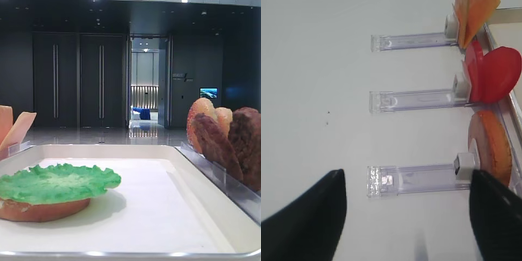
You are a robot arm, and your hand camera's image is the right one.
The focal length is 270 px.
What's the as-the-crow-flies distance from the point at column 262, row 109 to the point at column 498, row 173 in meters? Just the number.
0.365
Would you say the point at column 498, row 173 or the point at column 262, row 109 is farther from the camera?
point at column 262, row 109
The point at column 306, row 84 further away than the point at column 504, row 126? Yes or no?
yes
